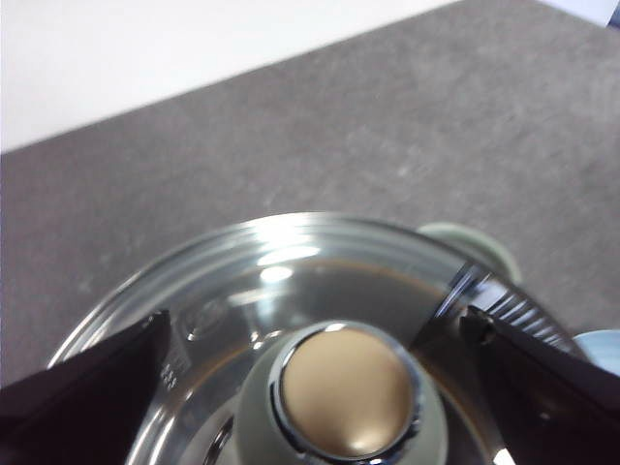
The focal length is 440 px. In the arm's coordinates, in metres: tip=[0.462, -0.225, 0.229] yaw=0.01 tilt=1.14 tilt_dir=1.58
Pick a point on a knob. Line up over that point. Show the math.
Knob: pixel (348, 392)
Going straight down, the gripper lands at: (317, 345)
Offset right in the picture ≈ 0.009 m
Offset up in the picture ≈ -0.016 m
Picture right, in the arm's axes = (cos(yaw), sin(yaw)) = (cos(0.01), sin(0.01)) = (1.000, 0.010)
Picture up, in the arm's axes = (-sin(yaw), cos(yaw)) = (-0.010, 1.000)
Move = offset right * picture right + offset up * picture up = 0.009 * (1.000, 0.010) + (-0.016) * (-0.010, 1.000) = (0.009, -0.016) m
Goal = tip + move = (0.462, -0.225) + (0.009, -0.016) = (0.471, -0.241) m
Length of the move = sqrt(0.009^2 + (-0.016)^2) = 0.018 m
Lined up before moving (within 0.02 m)? 0.018 < 0.02, so yes
